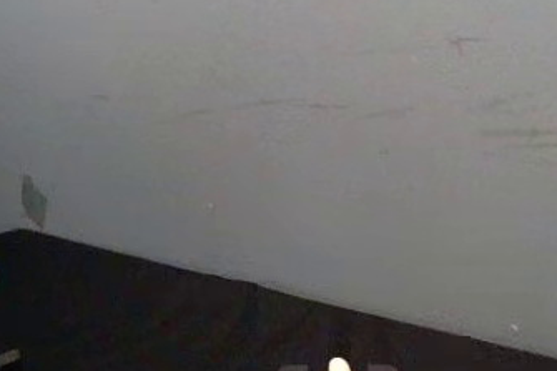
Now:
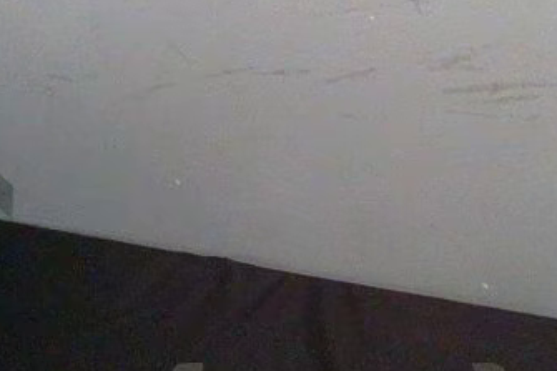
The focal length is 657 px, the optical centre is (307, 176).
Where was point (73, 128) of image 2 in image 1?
[110, 147]
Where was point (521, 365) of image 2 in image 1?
out of view
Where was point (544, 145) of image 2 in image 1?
out of view
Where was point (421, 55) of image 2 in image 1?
[460, 97]
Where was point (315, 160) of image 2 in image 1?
[348, 193]
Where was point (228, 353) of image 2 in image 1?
out of view
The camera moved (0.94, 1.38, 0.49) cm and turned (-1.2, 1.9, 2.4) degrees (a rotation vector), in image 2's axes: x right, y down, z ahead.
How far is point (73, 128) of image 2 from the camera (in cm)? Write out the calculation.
In image 1: (110, 147)
Lens distortion: small
Corrected for the turn = (110, 147) rotated by (1.2, -1.9, -2.4) degrees = (84, 142)
Shift in y = 142 − 128 = 14 px
Pixels from centre = 142 − 176 = -34 px
Depth = (focal length × move down − pixels from centre × move ahead) ÷ shift = (657 × 1.38 − (-34) × 0.49) ÷ 14 = (906.66 − (-16.66)) ÷ 14 = 923.32 ÷ 14 = 66.0 cm
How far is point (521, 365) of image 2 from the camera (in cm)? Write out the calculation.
In image 1: out of view, so can't triangulate
Estimated depth ≈ 40.3 cm
